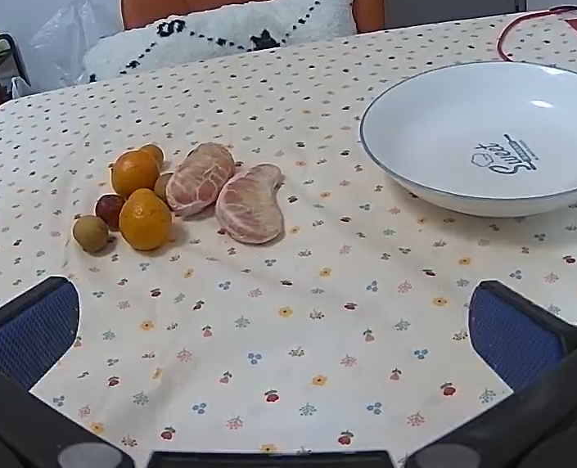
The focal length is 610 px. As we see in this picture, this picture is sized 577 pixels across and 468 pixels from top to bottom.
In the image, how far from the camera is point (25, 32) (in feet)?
6.600

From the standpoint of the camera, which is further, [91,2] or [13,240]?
[91,2]

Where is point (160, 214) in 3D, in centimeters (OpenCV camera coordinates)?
(-8.8, -1.2, 41.3)

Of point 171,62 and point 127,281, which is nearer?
point 127,281

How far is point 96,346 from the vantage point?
1.163 feet

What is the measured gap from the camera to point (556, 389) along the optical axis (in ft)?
0.242

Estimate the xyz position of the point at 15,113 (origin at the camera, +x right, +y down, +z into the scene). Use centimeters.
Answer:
(-33.6, -14.1, 69.0)

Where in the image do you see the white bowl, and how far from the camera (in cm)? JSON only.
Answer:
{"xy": [500, 142], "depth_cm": 45.2}

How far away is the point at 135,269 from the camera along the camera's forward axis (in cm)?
40.9

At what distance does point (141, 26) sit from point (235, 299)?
78.5 centimetres

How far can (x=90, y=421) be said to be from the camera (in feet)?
0.996

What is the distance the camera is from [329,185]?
1.488 feet

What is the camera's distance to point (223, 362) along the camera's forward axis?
0.328 metres

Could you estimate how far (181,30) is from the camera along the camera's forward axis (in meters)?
0.965

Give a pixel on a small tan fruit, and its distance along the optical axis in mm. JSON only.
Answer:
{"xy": [91, 232], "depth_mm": 425}

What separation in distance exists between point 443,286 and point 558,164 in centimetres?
14.8

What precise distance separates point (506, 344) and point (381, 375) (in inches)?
7.72

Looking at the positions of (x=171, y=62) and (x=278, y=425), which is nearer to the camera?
(x=278, y=425)

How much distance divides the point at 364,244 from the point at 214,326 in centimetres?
10.9
